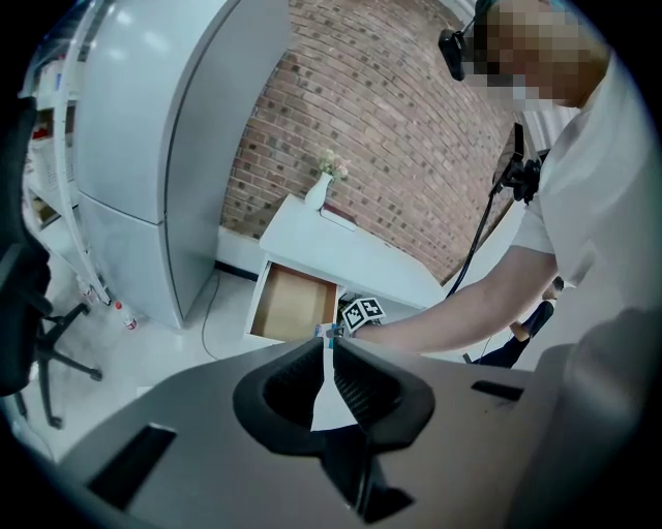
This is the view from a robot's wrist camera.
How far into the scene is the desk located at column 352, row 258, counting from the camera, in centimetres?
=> 66.2 centimetres
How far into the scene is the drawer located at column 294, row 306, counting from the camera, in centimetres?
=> 62.6 centimetres
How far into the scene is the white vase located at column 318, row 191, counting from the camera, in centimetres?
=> 81.7 centimetres
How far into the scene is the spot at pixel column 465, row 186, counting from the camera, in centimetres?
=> 98.9 centimetres
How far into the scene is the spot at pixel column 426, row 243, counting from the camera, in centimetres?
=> 129.7 centimetres
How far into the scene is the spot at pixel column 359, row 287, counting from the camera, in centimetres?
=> 57.5 centimetres
